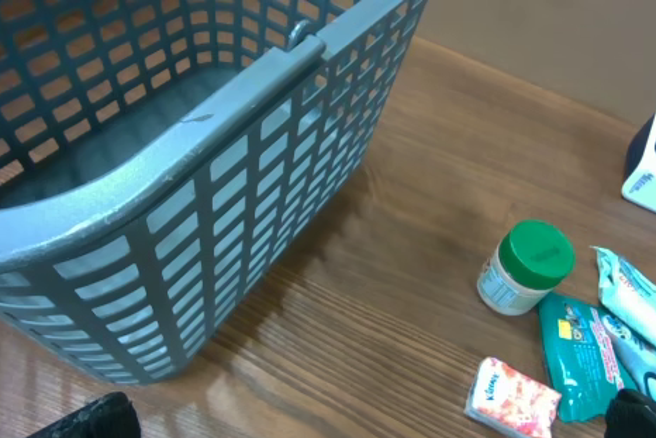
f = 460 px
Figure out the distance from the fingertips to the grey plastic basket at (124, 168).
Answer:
approx. 4.4 in
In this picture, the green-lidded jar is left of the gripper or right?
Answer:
right
